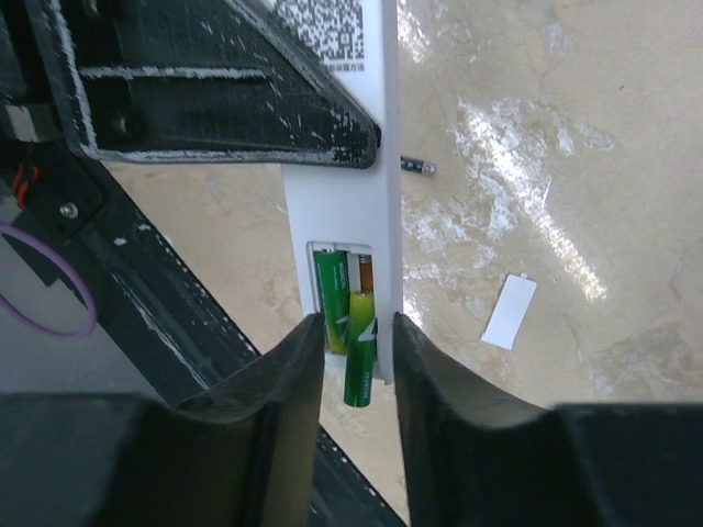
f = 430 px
Give me the depth of the point at (427, 105). Answer in inches. A rough figure will do. Digits only.
=> 13
Give me the depth of the point at (355, 298). Answer in inches. A rough figure will do. Digits only.
=> 6
Give me the depth of the point at (1, 192). Answer in inches. A rough figure will do. Digits only.
=> 15
Give me the depth of the point at (325, 428). Answer in inches. A rough figure will do. Digits only.
=> 16
Give me the depth of the point at (24, 137). Answer in inches. A rough figure will do. Digits only.
=> 5
Give me the depth of the point at (354, 429). Answer in inches. A rough figure will do. Digits only.
=> 16
